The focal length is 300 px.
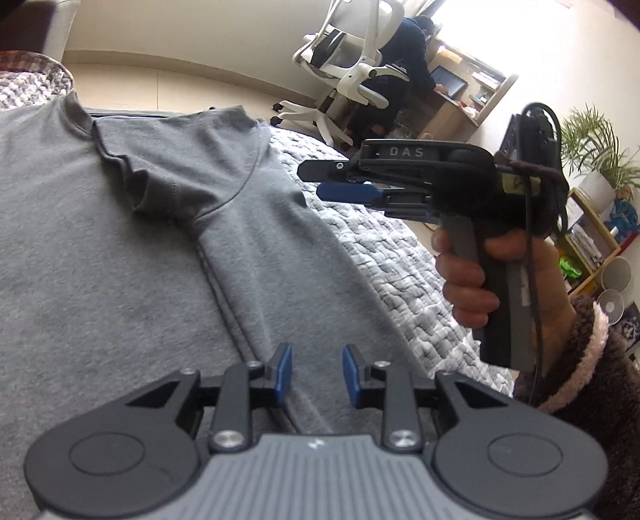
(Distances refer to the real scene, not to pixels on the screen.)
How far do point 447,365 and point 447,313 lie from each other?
72 mm

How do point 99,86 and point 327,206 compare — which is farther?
point 99,86

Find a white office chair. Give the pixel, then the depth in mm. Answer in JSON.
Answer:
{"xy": [348, 60], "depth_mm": 1228}

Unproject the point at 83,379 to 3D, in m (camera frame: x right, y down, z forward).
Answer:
(-0.096, 0.040, 0.092)

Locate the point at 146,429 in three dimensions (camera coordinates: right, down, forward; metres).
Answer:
(-0.042, 0.036, 0.059)

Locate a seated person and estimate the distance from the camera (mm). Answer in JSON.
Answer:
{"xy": [407, 52], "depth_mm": 1271}

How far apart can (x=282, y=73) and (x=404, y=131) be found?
99.9cm

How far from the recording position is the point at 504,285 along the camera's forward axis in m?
0.170

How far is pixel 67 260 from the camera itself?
0.114 m

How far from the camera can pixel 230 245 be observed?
0.584 ft

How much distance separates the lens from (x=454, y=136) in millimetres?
1702

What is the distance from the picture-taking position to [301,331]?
0.170 metres

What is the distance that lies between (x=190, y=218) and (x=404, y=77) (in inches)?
66.44

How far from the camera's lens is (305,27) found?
1545 mm

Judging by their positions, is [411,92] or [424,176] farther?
[411,92]

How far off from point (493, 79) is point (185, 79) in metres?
2.041

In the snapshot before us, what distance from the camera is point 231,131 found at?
26.0 centimetres

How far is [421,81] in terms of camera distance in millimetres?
1432

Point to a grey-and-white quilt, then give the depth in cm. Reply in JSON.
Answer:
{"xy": [383, 248], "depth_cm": 30.2}

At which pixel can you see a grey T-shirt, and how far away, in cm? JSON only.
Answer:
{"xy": [119, 248], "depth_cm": 13.9}

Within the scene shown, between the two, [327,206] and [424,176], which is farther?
[327,206]
